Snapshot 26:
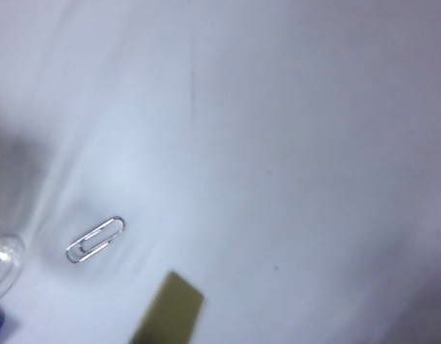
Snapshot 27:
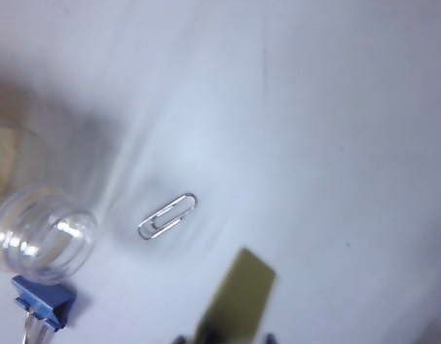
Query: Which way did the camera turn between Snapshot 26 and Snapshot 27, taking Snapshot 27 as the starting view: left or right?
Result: right
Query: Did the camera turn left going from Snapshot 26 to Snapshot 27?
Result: yes
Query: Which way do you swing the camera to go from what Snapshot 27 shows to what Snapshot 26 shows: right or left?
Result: right
